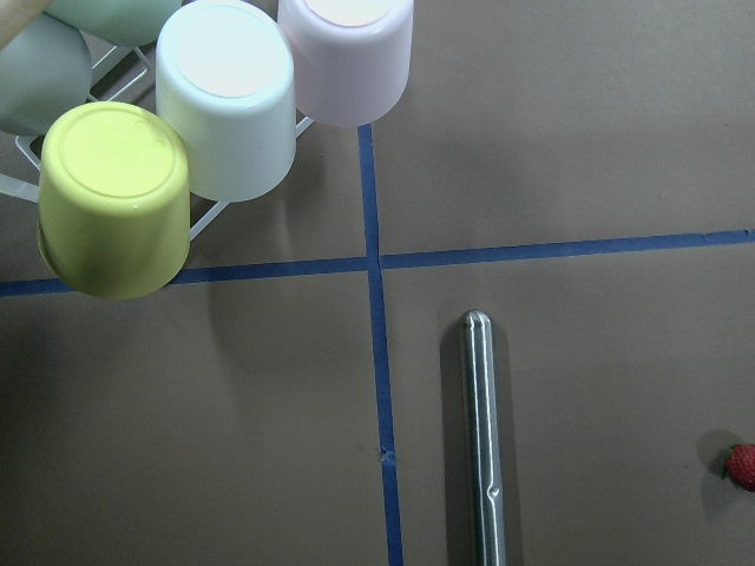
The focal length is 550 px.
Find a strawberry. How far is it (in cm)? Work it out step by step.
Location: (740, 462)
Edge pixels: (739, 445), (739, 485)
Span in pixels = 485 - 445 = 40 px
Physical span ~ 2.6 cm
Depth = focal length * physical span / span in pixels = 550 * 2.6 / 40 = 35.8 cm
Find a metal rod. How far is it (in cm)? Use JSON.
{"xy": [476, 324], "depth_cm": 36.6}
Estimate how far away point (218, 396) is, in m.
0.377
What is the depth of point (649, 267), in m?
0.386
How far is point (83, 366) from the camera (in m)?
0.377
